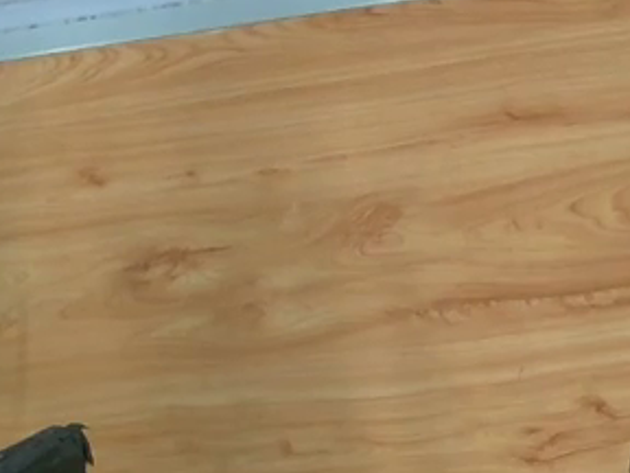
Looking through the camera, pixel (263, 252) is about 52.3 centimeters away.
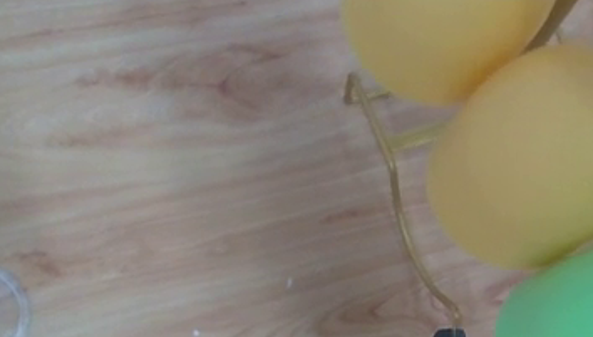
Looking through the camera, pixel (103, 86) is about 51.3 centimeters away.
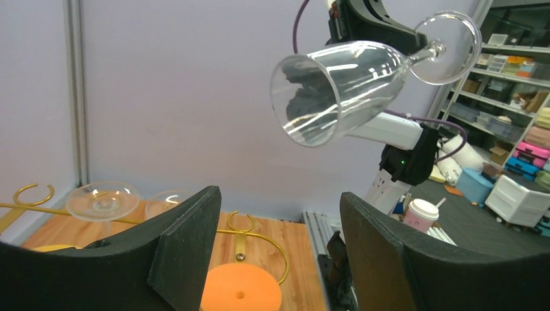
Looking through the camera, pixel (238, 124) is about 85.1 centimeters away.
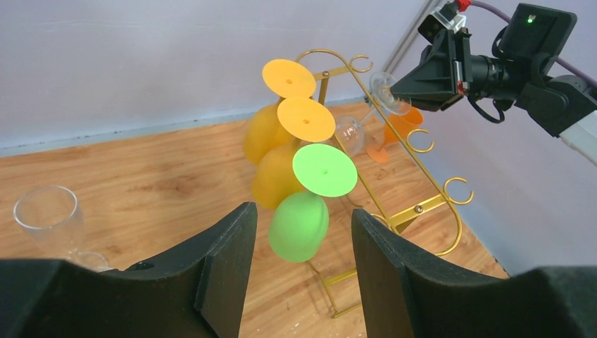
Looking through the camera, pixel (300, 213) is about 38.7 centimeters away.
